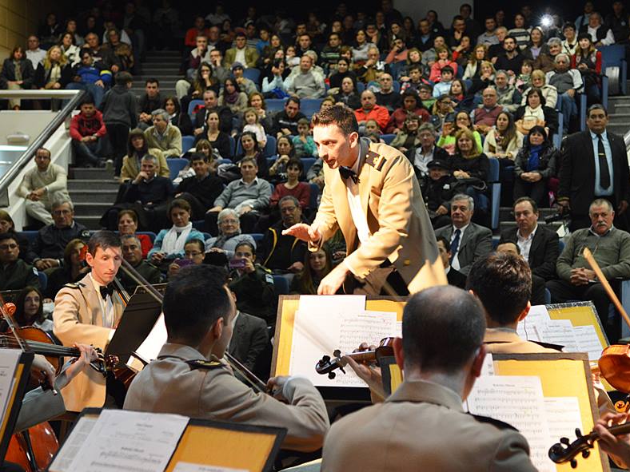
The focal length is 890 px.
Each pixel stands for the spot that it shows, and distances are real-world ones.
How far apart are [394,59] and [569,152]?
473cm

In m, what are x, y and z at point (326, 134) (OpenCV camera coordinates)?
(0.05, -0.42, 3.66)

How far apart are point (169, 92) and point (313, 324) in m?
8.75

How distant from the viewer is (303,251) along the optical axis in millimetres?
6725

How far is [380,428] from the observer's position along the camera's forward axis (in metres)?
1.68

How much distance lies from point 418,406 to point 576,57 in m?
9.19

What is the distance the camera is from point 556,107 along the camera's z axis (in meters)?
9.06

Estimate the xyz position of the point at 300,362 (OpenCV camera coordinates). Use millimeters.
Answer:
(-57, 487, 3431)

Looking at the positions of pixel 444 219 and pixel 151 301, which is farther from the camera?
pixel 444 219

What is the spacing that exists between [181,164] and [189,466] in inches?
282

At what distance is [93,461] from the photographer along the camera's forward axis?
1992 millimetres

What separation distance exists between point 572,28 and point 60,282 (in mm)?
6810

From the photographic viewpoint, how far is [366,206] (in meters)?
3.76

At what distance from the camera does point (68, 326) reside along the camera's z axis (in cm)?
398

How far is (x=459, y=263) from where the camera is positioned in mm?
6422

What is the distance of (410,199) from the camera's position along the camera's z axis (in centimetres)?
367

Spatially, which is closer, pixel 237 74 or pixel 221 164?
pixel 221 164

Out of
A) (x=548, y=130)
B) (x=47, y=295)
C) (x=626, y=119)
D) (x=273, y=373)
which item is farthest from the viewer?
(x=626, y=119)

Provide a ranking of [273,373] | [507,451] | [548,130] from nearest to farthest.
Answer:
[507,451]
[273,373]
[548,130]

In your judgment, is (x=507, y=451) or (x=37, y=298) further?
(x=37, y=298)

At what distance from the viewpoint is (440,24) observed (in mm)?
11921

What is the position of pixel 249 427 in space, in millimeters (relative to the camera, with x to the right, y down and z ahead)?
(-141, 416, 1930)

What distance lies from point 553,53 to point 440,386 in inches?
354
